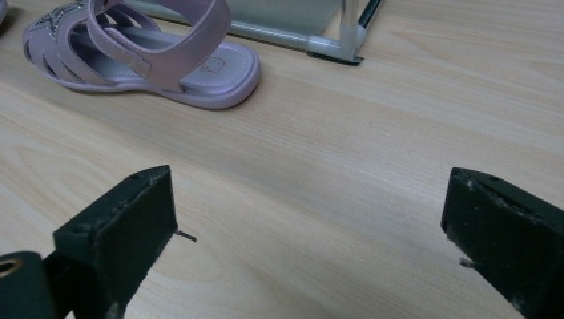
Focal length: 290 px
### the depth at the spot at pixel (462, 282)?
123 millimeters.

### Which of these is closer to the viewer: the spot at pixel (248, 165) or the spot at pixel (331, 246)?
The spot at pixel (331, 246).

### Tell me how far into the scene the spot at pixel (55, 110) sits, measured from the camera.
213 millimeters.

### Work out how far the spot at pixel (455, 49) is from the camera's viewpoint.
195 millimeters.

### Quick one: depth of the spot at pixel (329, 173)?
158 millimeters.

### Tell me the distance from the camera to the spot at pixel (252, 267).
137 millimeters.

